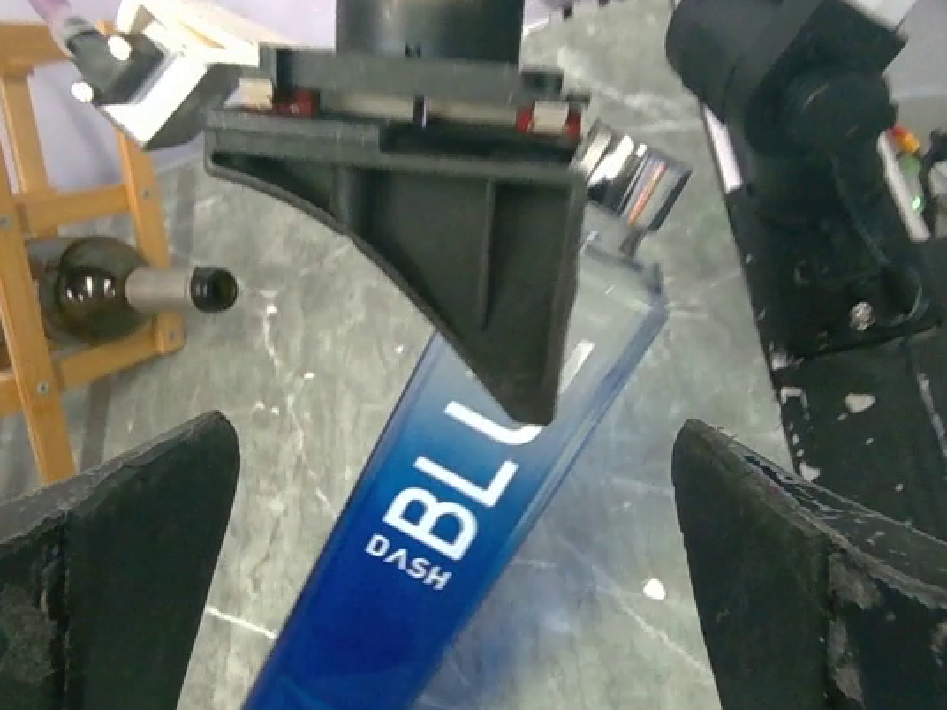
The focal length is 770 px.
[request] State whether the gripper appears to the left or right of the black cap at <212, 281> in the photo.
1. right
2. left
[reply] 1. right
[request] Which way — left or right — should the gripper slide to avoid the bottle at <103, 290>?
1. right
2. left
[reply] 1. right
